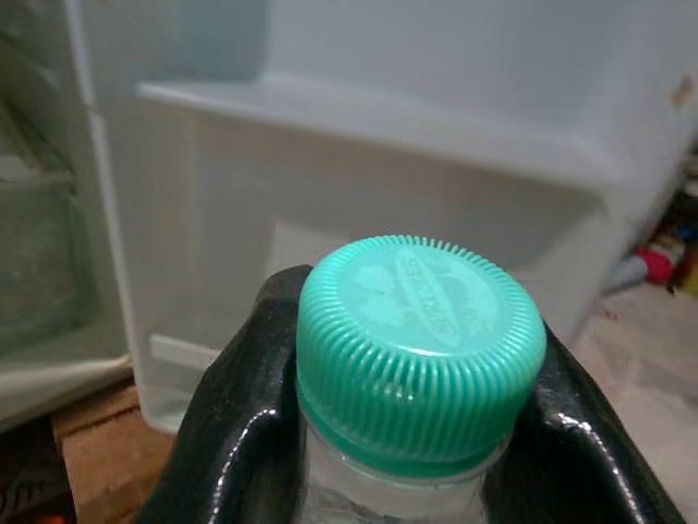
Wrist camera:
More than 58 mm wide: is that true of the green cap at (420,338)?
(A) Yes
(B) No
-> (B) No
